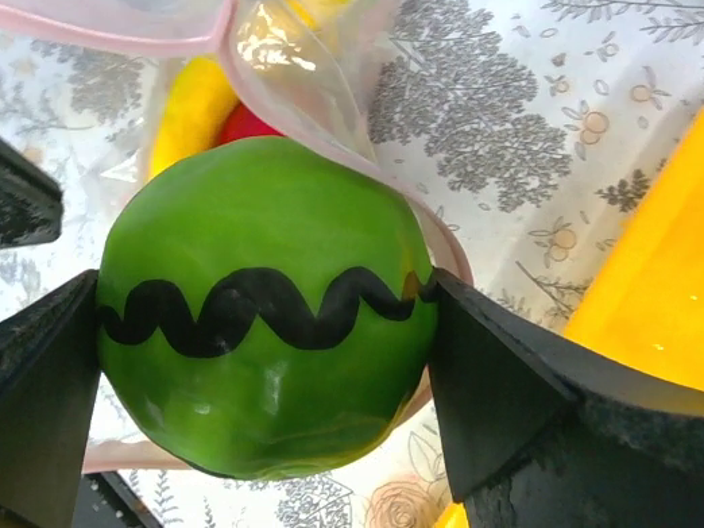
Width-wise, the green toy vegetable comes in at 7.1 cm.
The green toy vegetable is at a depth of 10.8 cm.
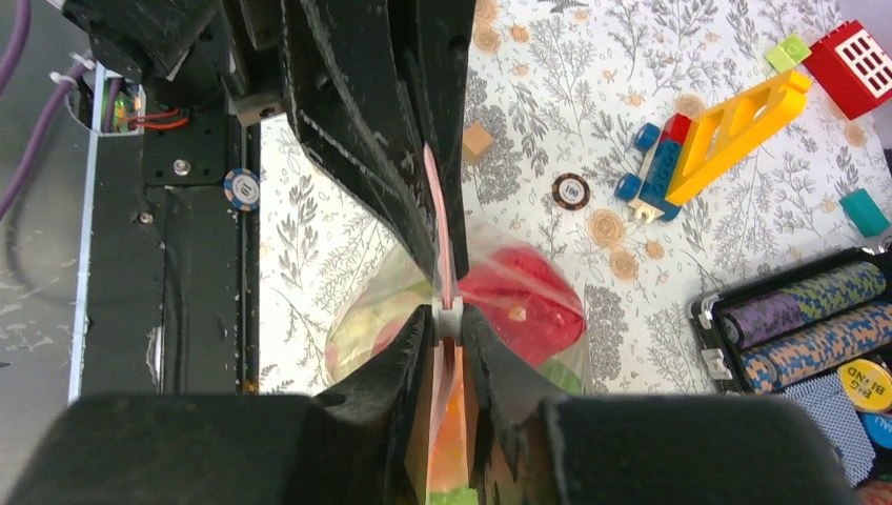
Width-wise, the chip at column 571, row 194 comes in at 3.9 cm.
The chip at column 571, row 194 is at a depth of 46.1 cm.
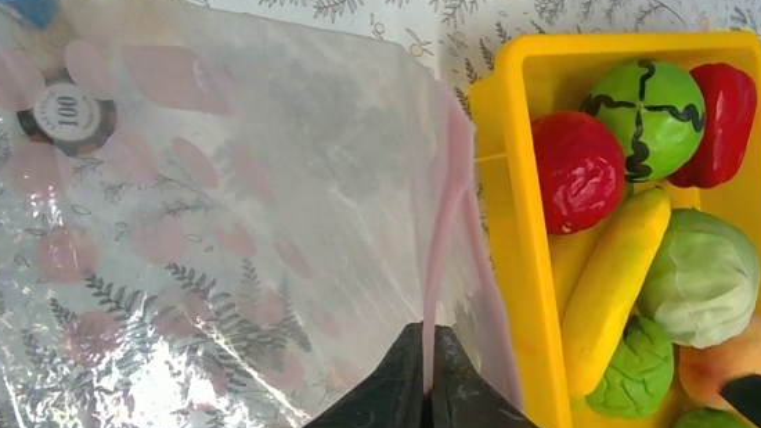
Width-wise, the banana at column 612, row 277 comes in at 3.6 cm.
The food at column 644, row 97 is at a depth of 36.5 cm.
